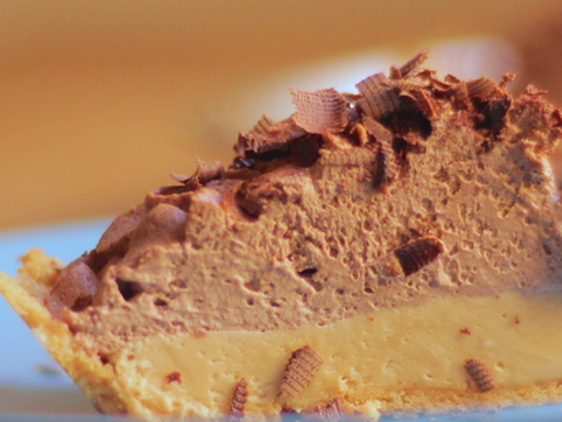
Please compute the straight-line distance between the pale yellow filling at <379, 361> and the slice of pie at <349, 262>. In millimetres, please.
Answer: Roughly 18 millimetres
